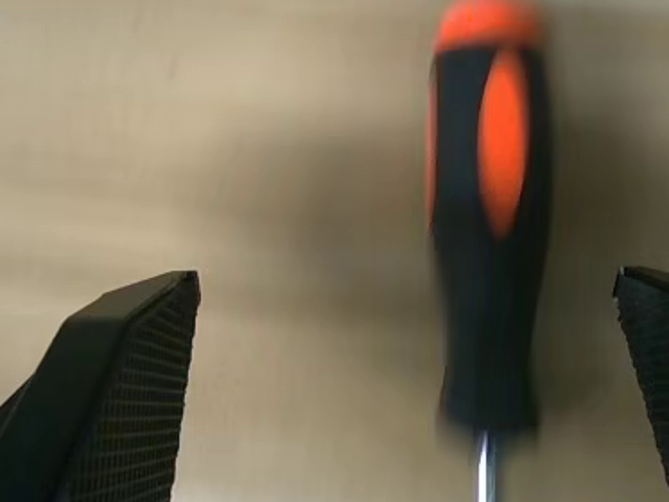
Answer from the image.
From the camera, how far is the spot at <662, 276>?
9.4 cm
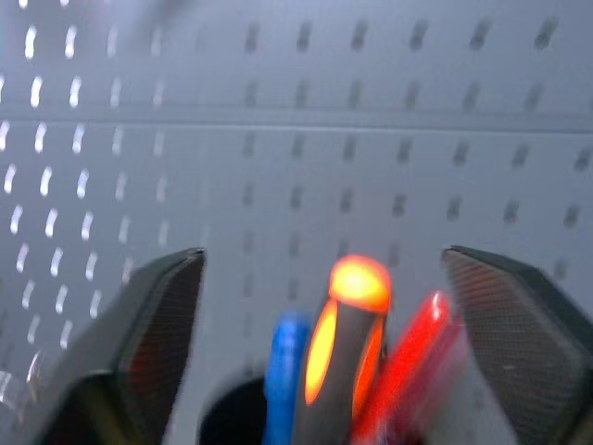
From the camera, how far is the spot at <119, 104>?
24.1 cm
